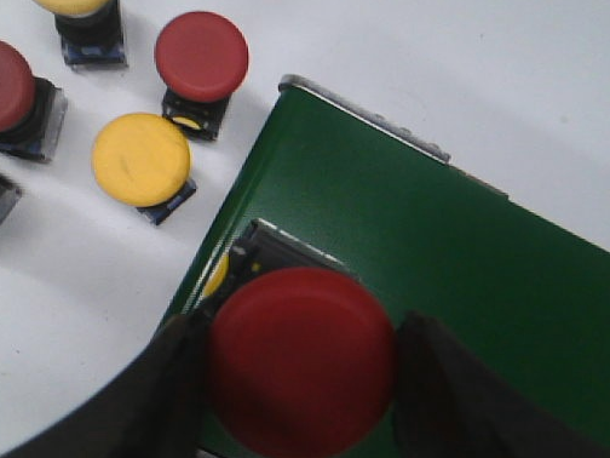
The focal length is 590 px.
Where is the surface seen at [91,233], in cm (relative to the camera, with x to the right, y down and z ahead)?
(-10.8, 0.2, 30.0)

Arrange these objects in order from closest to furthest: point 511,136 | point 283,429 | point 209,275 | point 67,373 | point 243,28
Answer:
point 283,429 < point 209,275 < point 67,373 < point 243,28 < point 511,136

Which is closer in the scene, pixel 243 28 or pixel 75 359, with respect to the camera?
pixel 75 359

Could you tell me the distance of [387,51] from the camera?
0.34m

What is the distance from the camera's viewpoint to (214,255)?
0.791 feet

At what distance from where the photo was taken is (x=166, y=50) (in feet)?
0.79

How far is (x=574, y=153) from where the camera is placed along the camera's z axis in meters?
0.35

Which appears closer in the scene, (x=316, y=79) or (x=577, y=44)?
(x=316, y=79)

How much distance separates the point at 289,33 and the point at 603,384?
23.4 centimetres

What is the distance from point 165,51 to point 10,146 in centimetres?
8.9

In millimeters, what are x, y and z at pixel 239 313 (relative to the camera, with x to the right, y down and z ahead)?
(-13, 17, 120)

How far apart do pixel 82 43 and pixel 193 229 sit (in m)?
0.10

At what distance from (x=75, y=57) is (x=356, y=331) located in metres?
0.23

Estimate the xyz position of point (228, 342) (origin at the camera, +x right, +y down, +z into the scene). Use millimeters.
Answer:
(-15, 23, 119)

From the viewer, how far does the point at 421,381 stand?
0.362ft

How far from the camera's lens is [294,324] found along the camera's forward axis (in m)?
0.12

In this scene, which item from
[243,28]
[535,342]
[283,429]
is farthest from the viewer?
[243,28]

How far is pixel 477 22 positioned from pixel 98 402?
32.8 cm

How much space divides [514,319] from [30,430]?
23.2 cm

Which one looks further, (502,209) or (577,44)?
(577,44)

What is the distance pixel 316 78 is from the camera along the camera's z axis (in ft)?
1.07

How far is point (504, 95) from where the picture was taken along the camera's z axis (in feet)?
1.14

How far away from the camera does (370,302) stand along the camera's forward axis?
12.3 cm
